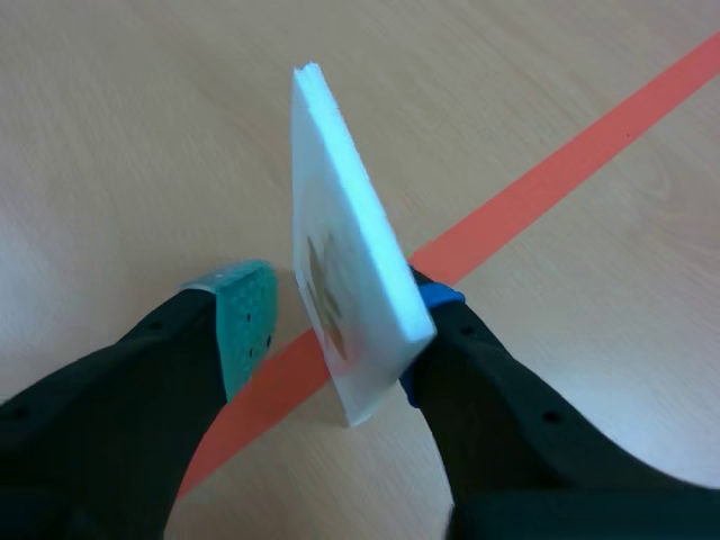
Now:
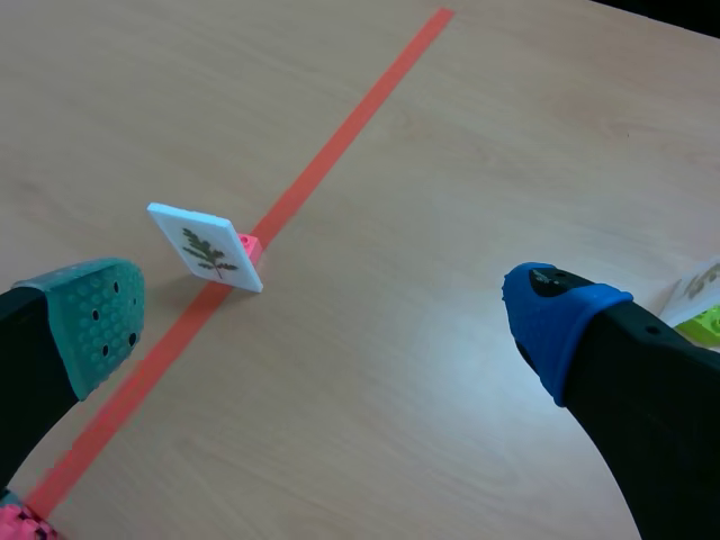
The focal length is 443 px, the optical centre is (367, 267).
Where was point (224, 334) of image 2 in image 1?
out of view
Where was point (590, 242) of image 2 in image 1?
out of view
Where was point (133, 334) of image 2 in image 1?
on the gripper
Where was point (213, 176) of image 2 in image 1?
[270, 176]
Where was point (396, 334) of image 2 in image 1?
out of view
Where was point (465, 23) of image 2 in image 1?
out of view
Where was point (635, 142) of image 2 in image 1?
out of view
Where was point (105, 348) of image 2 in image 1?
on the gripper
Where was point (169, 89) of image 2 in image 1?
out of view
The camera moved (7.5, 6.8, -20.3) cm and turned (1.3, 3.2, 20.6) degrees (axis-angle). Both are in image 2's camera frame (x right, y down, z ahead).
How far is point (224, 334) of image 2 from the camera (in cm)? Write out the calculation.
Match in image 1: out of view, so can't triangulate
Estimated depth: about 34.4 cm
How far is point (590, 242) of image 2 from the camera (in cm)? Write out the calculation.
Match in image 1: out of view, so can't triangulate
Estimated depth: about 39.0 cm
